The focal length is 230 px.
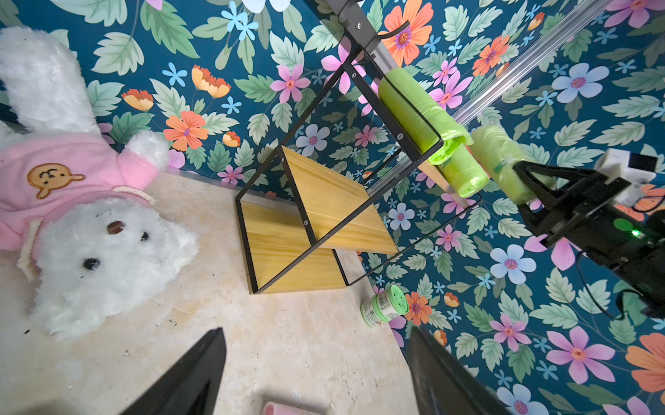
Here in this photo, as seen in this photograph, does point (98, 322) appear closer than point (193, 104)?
Yes

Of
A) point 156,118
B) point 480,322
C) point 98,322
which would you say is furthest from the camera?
point 480,322

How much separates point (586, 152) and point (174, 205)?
0.877 metres

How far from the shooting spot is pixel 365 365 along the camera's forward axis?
519 millimetres

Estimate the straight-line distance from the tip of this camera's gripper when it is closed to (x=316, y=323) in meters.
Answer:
0.430

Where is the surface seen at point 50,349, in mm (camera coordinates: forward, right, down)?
(228, -267, 129)

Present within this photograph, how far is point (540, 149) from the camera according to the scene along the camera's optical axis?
579 millimetres

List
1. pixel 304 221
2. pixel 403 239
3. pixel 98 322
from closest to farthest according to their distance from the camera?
pixel 98 322 → pixel 304 221 → pixel 403 239

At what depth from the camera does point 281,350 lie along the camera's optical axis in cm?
39.9

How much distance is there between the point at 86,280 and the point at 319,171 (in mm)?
374

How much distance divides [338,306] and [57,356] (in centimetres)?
46.4

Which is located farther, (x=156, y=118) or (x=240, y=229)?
(x=240, y=229)

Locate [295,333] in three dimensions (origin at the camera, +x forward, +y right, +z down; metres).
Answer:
(0.440, -0.048, 0.221)

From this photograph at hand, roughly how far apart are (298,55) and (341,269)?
48.5 centimetres

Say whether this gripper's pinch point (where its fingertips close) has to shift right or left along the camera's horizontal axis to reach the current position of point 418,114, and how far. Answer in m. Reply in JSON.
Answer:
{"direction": "right", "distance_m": 0.115}

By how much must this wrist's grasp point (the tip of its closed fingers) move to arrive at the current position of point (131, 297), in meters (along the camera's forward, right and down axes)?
(0.151, -0.201, 0.037)

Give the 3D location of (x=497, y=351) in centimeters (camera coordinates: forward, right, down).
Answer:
(57.8, 44.1, 33.1)

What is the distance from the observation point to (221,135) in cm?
47.3

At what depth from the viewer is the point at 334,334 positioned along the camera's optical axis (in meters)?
0.508

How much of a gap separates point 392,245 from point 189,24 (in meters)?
0.525

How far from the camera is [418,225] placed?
750 mm

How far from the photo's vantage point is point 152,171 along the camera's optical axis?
1.014 feet

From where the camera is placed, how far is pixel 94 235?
22.0cm

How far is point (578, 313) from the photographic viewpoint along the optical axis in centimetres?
50.3

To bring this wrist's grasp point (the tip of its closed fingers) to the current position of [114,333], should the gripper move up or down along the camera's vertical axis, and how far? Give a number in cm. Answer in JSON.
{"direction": "down", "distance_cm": 8.4}

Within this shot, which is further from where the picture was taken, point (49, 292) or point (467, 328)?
point (467, 328)

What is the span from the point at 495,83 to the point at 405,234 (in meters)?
0.469
